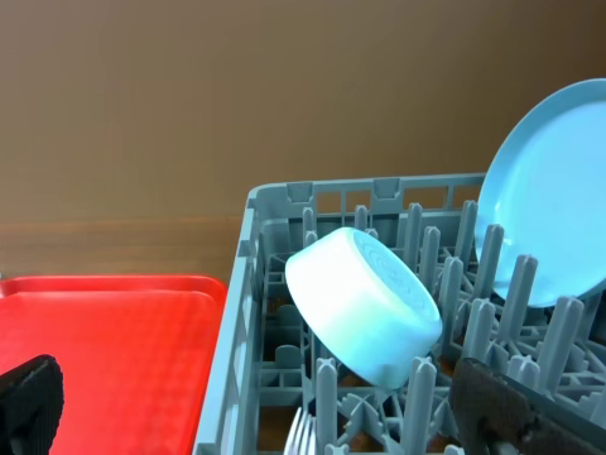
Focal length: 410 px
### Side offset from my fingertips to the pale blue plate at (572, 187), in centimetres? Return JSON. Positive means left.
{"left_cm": -27.2}

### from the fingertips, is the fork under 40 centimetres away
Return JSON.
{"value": true}

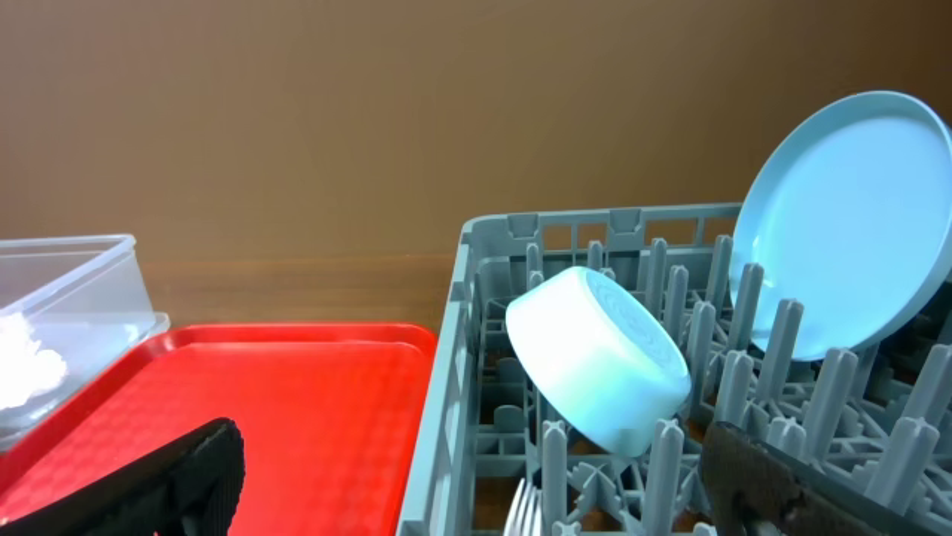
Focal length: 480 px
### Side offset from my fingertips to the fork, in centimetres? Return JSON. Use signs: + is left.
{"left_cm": -2.9}

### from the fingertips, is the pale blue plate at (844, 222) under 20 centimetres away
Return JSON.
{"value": false}

